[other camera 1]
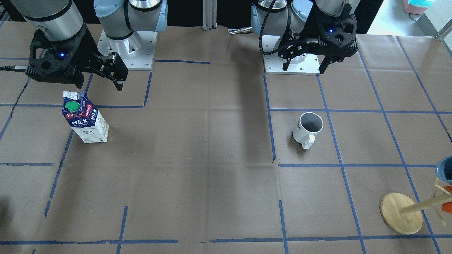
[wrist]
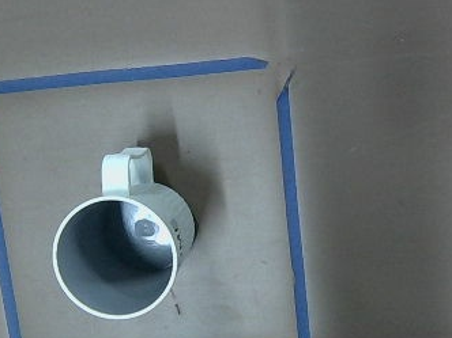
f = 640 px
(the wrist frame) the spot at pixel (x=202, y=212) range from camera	51.5 centimeters
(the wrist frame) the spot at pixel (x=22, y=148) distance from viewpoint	52.2 centimeters
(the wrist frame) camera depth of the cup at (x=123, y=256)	52.4 centimeters
